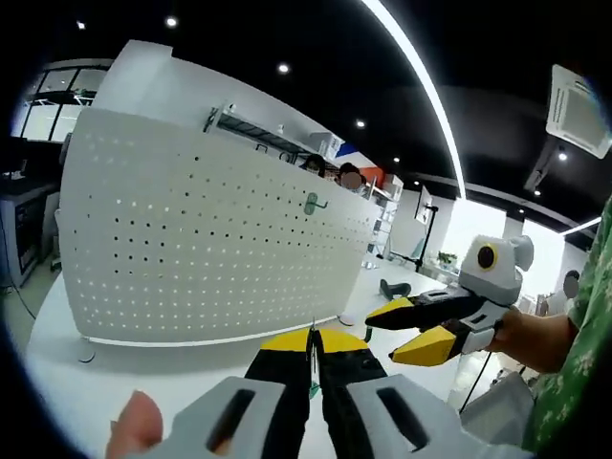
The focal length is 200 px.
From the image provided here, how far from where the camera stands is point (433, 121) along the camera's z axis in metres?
2.42

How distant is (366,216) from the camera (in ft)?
1.80

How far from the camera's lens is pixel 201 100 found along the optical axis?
1870 mm

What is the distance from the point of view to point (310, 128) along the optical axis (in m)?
3.15

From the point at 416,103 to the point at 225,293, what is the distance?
316.6cm

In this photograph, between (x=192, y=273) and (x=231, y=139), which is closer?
(x=192, y=273)

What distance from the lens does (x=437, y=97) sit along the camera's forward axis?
1.41m

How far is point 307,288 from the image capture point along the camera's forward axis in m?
0.47

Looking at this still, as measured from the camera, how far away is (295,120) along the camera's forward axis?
114.76 inches

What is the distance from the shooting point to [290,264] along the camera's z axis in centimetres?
41.1

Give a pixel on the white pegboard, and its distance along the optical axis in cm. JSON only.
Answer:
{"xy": [191, 258], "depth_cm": 27.2}

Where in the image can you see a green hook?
(314, 387)

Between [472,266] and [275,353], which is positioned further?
[472,266]

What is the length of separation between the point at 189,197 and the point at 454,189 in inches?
231.81

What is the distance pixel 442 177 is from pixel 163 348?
5.80 m

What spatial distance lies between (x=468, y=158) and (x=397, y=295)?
148.59 inches

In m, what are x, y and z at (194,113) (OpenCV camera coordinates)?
(-1.459, -1.513, 1.886)

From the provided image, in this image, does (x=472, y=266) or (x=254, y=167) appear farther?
(x=254, y=167)

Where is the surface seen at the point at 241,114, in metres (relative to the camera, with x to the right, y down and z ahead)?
(-0.960, -1.651, 2.313)
